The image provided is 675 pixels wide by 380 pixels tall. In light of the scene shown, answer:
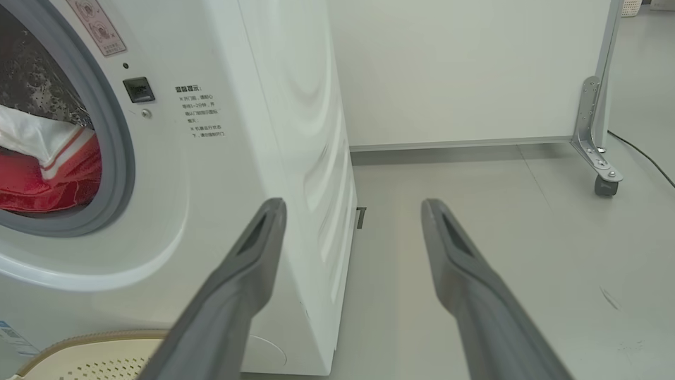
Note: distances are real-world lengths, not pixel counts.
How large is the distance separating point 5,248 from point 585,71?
1.112 m

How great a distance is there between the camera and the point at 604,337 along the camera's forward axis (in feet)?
1.651

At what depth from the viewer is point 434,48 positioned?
31.52 inches

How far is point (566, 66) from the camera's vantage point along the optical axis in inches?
30.80

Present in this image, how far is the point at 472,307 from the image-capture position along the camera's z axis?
75mm

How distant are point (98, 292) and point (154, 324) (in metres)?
0.081

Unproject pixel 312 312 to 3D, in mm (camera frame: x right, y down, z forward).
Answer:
(-33, 151, 423)

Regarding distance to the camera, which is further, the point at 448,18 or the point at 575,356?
the point at 448,18

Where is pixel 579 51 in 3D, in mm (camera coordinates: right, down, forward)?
(533, -307, 761)

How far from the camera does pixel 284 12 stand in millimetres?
391

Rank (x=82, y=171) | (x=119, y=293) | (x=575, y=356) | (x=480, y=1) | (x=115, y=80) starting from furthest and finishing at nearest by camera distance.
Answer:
(x=480, y=1) → (x=575, y=356) → (x=119, y=293) → (x=82, y=171) → (x=115, y=80)

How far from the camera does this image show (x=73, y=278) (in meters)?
0.430

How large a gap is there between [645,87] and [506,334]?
163.8 cm

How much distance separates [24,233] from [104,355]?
0.198 m

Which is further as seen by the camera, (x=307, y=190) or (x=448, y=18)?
(x=448, y=18)

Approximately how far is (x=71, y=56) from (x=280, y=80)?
179 mm

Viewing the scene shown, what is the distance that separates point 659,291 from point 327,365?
0.565 meters

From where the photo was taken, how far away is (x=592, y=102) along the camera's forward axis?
82.0 cm

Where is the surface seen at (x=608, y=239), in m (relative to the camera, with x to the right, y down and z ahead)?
(0.531, 0.096, 0.665)

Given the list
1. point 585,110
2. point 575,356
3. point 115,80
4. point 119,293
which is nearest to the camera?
point 115,80

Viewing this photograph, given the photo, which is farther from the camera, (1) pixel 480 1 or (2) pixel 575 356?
(1) pixel 480 1

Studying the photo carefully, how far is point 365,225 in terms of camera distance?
0.808 meters

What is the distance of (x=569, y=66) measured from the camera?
78.0 centimetres
